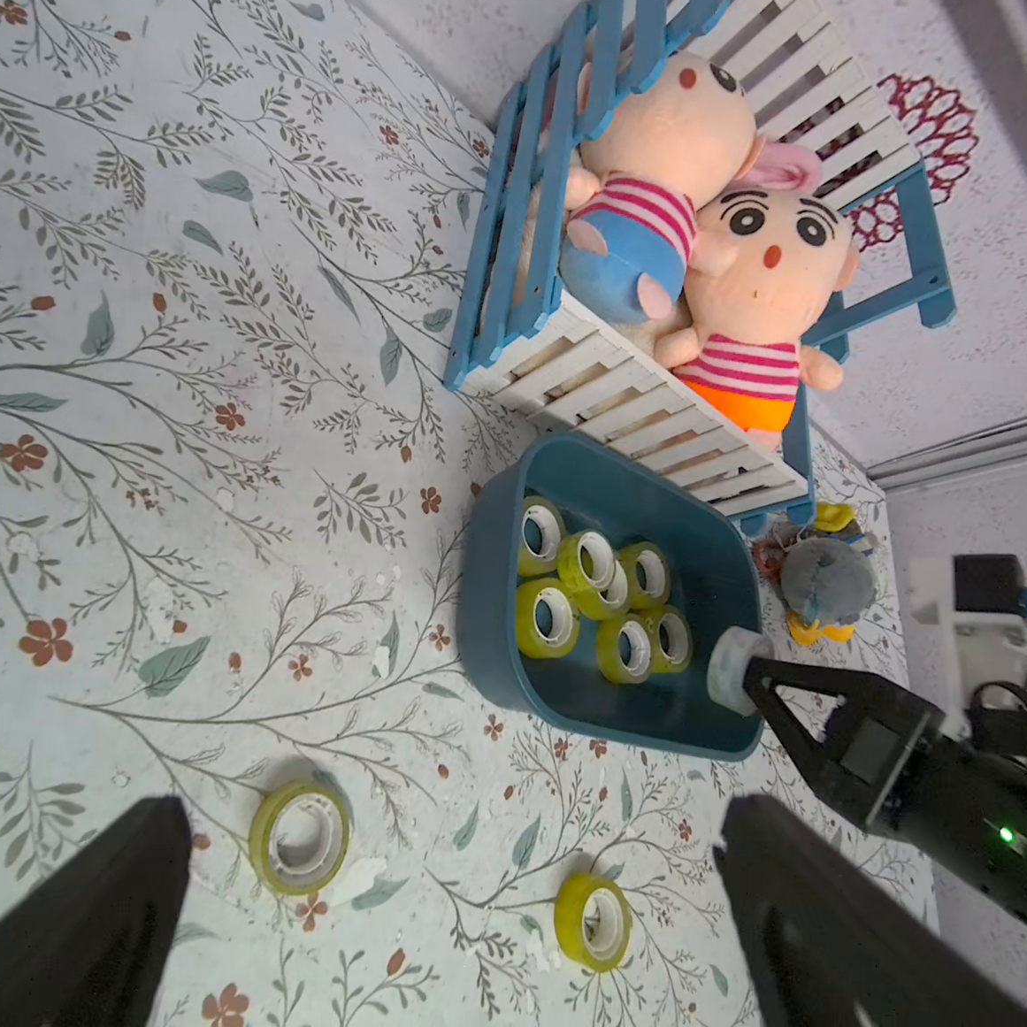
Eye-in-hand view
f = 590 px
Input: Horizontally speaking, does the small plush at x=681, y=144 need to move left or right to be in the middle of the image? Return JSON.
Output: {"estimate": "left"}
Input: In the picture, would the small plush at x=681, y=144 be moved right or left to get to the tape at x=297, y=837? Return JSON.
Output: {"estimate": "left"}
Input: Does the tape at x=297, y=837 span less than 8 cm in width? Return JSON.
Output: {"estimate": true}
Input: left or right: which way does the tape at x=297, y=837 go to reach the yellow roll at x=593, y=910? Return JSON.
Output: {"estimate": "right"}
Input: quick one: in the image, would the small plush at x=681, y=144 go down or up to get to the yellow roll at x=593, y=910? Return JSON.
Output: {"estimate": "down"}
